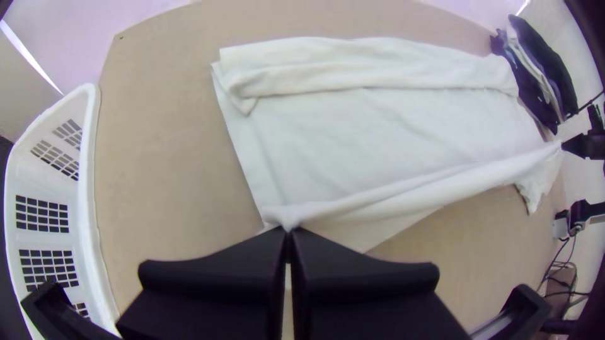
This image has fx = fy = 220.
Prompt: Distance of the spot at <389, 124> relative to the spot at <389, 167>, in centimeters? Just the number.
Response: 5.0

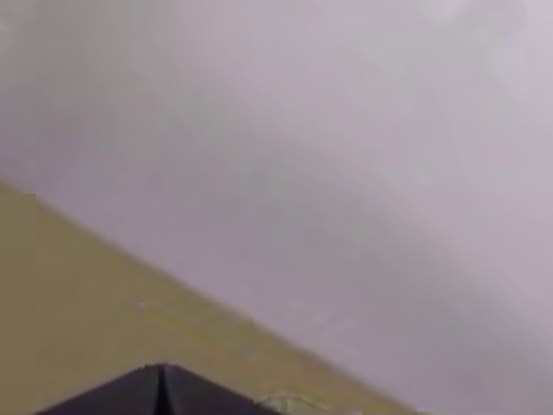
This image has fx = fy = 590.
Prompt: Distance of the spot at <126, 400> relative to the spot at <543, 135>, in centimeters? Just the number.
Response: 69.8

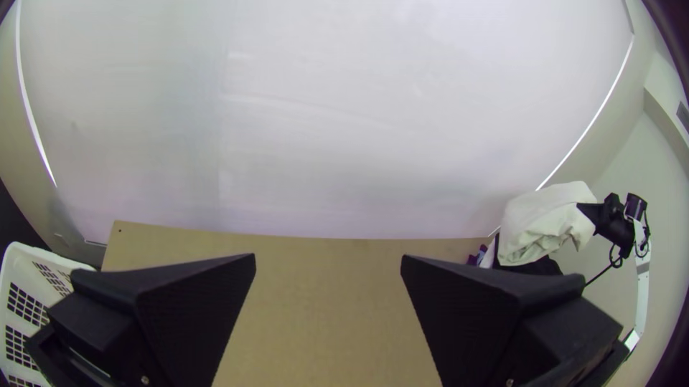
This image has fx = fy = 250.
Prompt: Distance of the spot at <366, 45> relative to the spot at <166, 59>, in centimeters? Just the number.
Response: 34.6

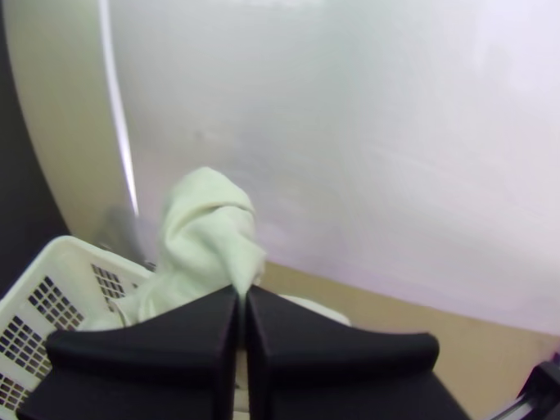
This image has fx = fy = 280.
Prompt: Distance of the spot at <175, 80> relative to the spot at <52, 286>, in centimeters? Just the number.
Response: 53.8

